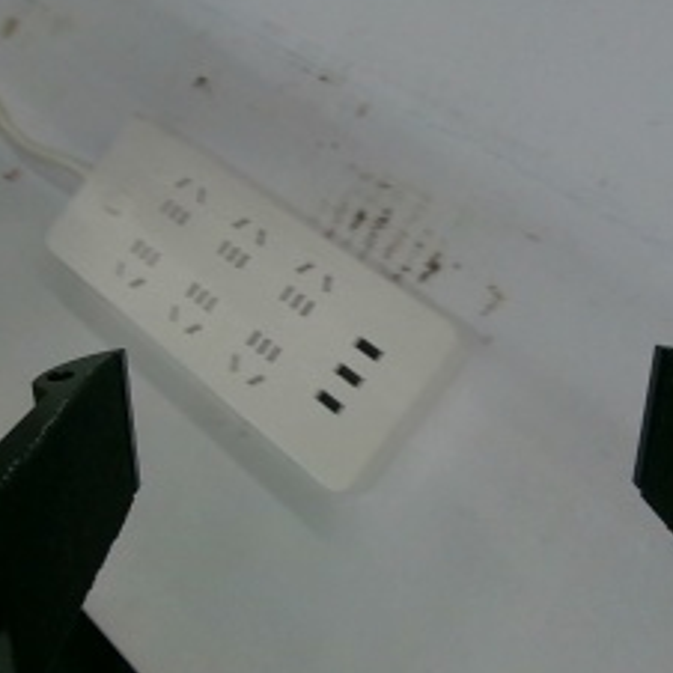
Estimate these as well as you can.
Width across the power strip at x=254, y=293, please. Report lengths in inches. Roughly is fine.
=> Approx. 3 in
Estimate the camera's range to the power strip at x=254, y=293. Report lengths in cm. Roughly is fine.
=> Approx. 30 cm
